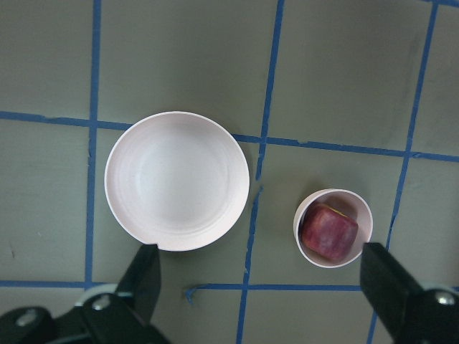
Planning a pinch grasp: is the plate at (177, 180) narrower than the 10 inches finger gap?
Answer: Yes
